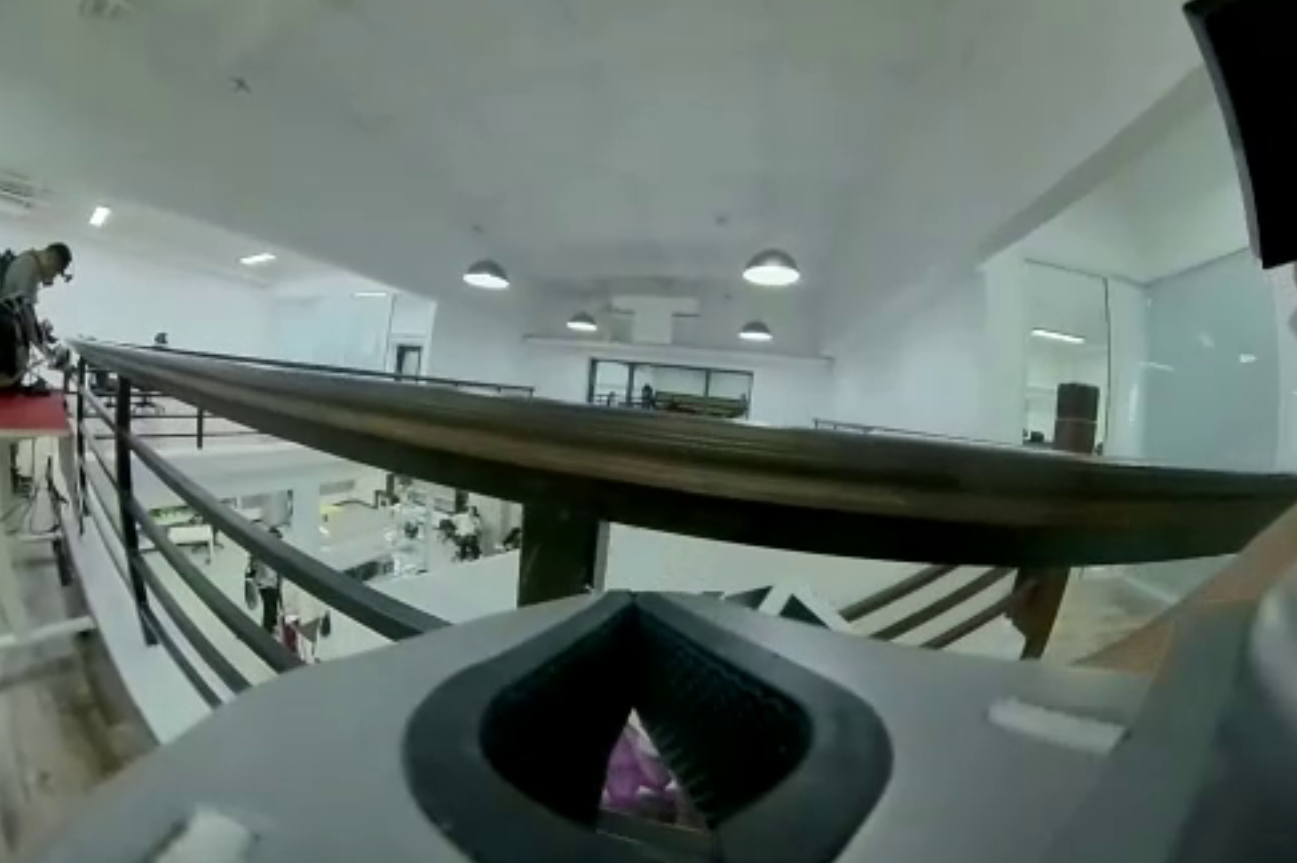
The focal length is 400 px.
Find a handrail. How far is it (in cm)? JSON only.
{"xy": [832, 486], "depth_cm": 21.9}
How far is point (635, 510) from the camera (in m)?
0.256
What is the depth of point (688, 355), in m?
7.808
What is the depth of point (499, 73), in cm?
278.3
